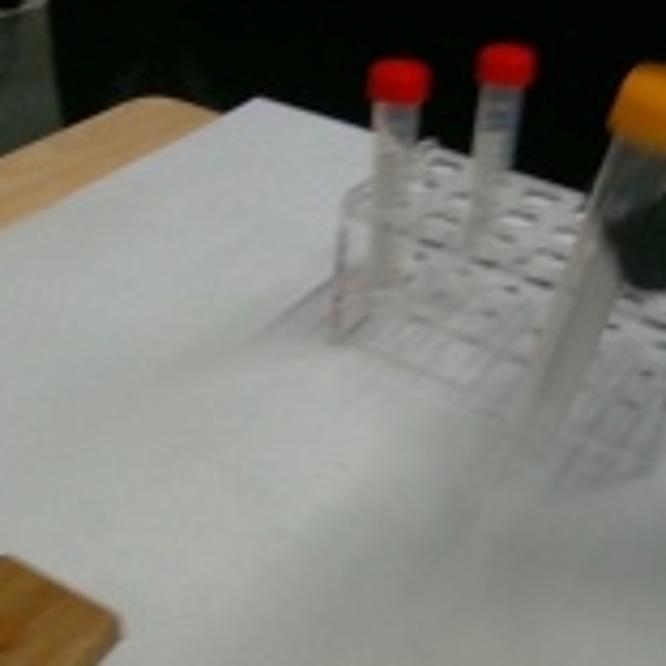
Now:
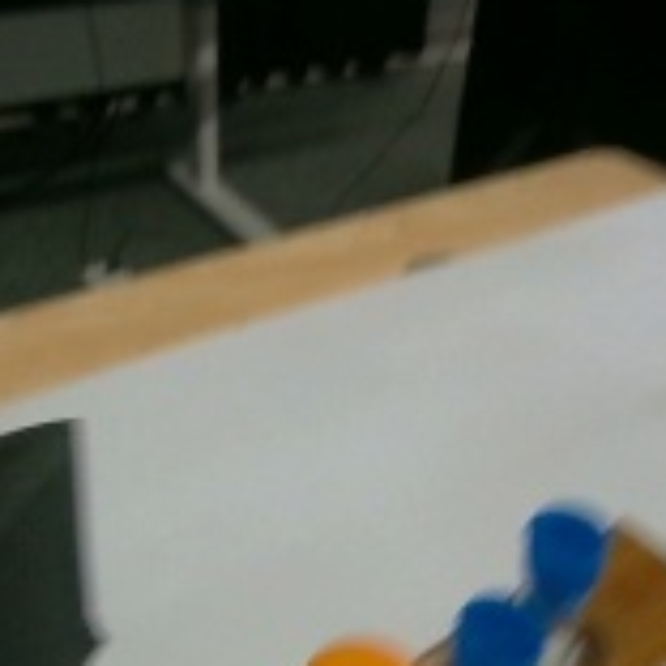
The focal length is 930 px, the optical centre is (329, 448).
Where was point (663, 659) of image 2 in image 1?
out of view
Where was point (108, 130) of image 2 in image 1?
out of view
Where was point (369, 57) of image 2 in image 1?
out of view
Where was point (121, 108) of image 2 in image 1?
out of view
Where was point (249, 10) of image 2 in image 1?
out of view
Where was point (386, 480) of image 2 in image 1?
out of view
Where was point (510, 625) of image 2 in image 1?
out of view
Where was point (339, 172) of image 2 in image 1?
out of view
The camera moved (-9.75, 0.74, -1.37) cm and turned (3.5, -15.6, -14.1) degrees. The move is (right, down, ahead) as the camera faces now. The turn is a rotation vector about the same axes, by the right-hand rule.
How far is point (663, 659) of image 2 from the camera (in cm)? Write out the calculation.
Same point in image 1: out of view, so can't triangulate
Estimated depth: about 21.0 cm
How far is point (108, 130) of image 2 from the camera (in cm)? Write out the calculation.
Same point in image 1: out of view, so can't triangulate
Estimated depth: about 214.9 cm
